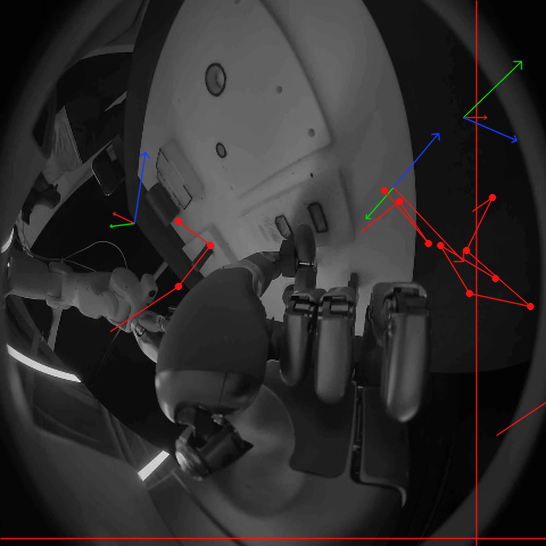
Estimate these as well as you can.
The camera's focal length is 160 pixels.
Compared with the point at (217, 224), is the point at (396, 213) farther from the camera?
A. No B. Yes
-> A.
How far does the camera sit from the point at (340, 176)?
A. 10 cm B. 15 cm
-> A.
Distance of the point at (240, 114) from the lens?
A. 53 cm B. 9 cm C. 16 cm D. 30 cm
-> B.
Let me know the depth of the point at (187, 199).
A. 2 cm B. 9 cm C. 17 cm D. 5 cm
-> C.
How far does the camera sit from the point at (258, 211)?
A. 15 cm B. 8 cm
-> A.
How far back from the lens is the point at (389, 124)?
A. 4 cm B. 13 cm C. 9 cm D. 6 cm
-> D.
